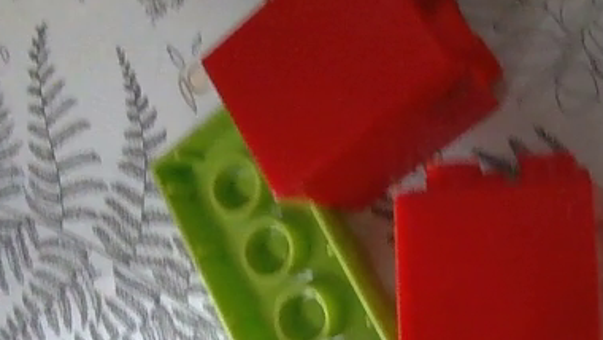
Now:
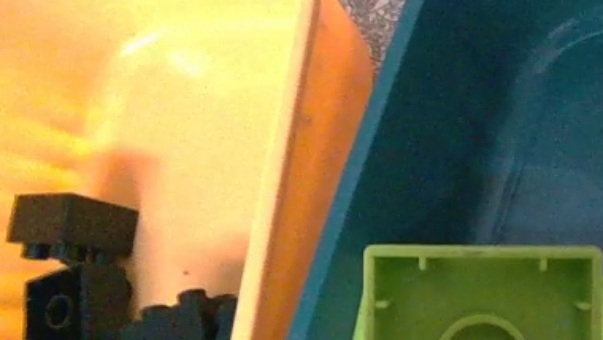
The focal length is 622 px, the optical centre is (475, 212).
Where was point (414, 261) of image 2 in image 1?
moved
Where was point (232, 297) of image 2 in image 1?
out of view
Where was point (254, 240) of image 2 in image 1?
out of view
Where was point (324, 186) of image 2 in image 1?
out of view
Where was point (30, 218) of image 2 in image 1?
out of view
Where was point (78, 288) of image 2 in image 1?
out of view
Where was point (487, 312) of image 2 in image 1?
moved
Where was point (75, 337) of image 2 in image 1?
out of view
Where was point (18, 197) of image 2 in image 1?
out of view
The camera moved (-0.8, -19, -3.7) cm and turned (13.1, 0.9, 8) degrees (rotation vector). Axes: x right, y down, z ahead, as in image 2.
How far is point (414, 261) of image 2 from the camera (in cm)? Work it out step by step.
Match in image 1: it moved, so can't triangulate
Estimated depth ≈ 8.8 cm
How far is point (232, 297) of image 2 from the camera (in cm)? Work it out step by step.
Match in image 1: out of view, so can't triangulate
Estimated depth ≈ 21.3 cm
